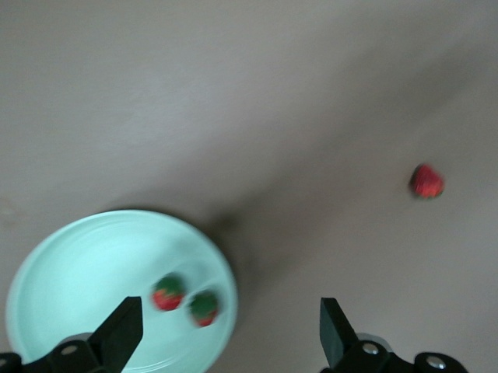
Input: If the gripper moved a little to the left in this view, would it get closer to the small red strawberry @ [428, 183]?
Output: no
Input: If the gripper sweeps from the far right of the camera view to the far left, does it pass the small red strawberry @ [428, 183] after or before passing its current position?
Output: before
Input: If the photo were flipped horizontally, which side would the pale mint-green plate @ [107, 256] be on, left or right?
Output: right
